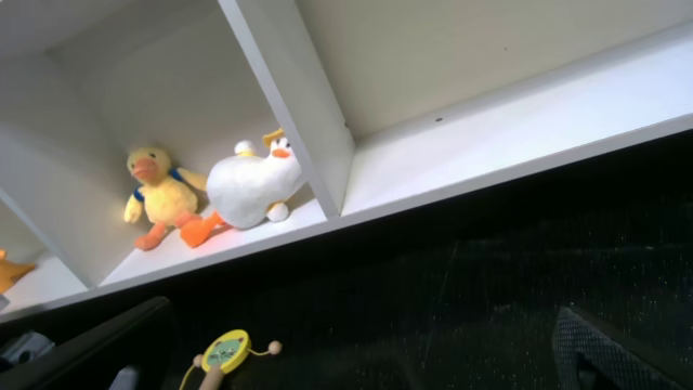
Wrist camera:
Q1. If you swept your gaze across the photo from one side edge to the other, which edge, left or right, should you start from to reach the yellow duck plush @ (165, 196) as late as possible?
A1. right

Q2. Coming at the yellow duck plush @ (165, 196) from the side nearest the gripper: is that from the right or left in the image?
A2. right

